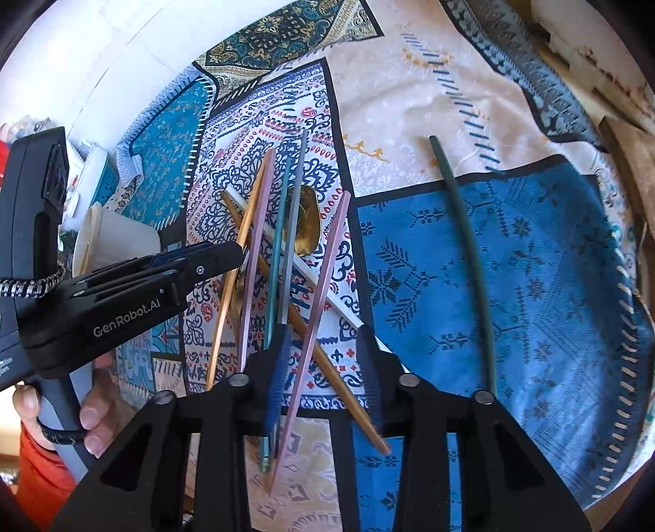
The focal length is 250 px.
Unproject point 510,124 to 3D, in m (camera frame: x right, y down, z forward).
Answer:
(0.139, -0.107, 0.121)

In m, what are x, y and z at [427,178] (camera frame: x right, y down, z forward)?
(0.070, -0.060, 0.147)

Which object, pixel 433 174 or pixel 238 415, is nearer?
pixel 238 415

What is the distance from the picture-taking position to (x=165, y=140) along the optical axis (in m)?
0.320

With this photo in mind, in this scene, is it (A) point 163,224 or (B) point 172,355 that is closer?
(B) point 172,355

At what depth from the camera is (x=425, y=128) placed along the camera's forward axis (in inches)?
6.00

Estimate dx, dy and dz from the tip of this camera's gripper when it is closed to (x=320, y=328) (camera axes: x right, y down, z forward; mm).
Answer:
(-1, 0, 29)

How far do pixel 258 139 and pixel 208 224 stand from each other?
3.74 inches

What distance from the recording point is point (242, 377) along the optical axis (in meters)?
0.079

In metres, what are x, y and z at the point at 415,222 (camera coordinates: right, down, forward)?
(0.059, -0.030, 0.146)

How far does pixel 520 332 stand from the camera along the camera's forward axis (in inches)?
4.25

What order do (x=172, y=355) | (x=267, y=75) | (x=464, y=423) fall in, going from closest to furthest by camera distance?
(x=464, y=423) → (x=172, y=355) → (x=267, y=75)

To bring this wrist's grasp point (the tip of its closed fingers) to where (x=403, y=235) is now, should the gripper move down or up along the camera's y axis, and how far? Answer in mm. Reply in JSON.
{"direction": "up", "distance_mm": 58}

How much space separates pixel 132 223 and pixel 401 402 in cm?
29.5

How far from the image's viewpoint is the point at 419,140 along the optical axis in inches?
6.03

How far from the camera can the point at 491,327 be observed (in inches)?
4.55

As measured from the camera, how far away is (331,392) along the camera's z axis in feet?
0.482

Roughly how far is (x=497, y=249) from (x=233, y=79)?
0.385 m

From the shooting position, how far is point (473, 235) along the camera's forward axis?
130mm

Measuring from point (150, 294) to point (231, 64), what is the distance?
35.9 centimetres

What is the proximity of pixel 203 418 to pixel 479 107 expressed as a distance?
24.4 centimetres

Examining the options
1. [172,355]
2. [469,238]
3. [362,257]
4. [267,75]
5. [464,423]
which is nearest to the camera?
[464,423]

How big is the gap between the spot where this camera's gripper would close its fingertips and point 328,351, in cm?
2.9

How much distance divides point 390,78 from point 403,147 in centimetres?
8.6

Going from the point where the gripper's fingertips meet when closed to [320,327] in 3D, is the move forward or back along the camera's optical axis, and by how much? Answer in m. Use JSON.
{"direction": "forward", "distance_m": 0.030}

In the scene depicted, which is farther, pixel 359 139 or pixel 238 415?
pixel 359 139

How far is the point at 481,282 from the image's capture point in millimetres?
122
